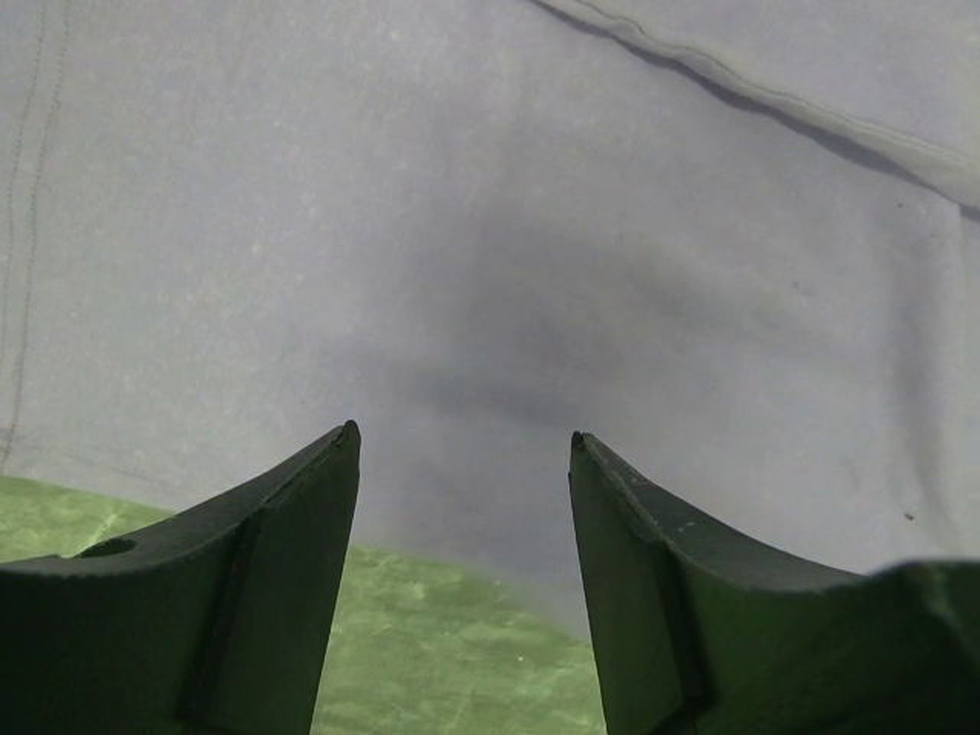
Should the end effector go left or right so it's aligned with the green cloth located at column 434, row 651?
left
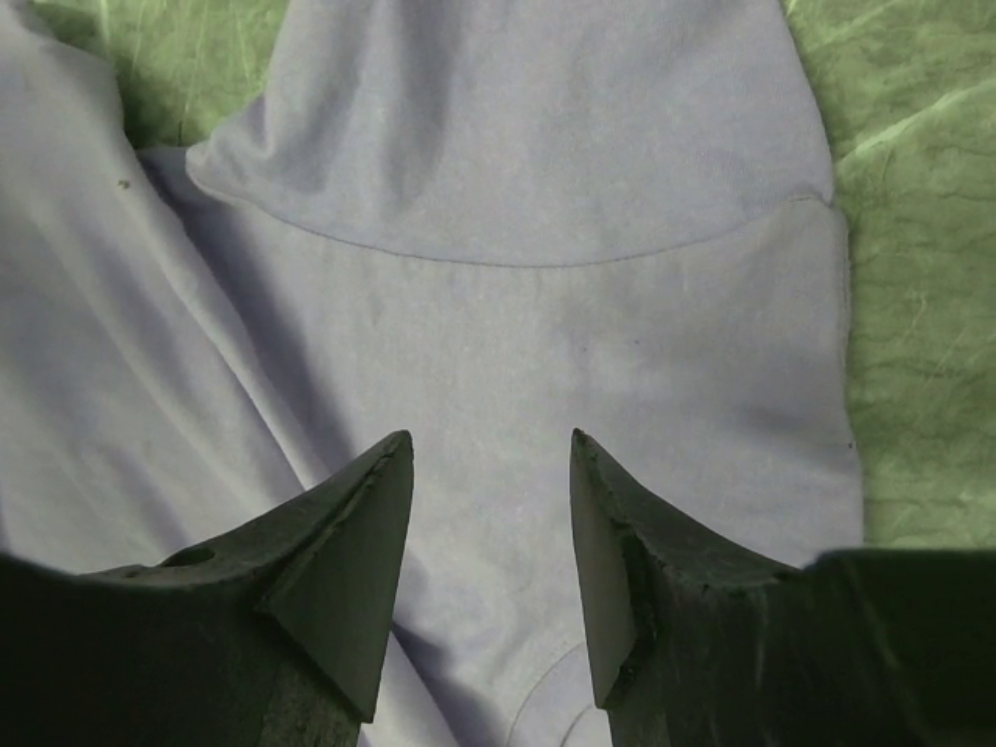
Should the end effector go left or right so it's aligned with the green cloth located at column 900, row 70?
right
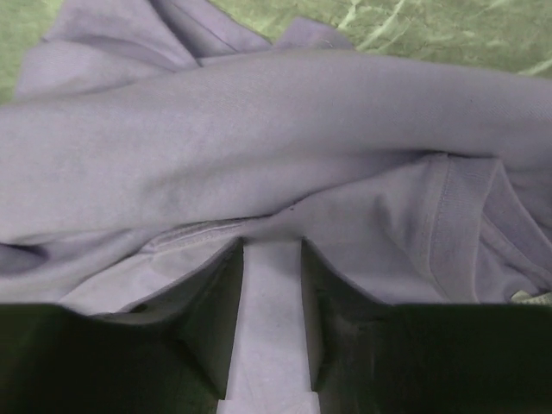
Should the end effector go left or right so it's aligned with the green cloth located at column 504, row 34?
right
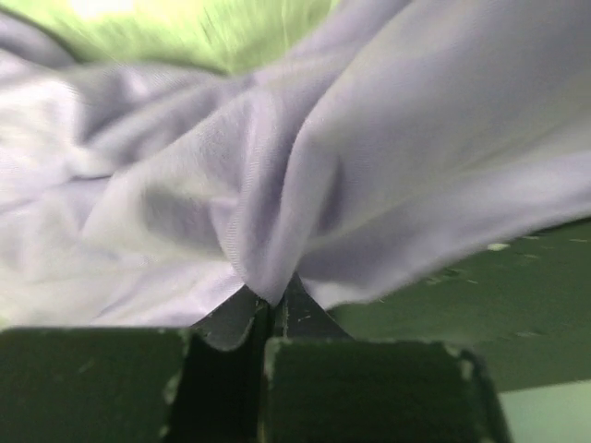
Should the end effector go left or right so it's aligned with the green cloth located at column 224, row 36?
left
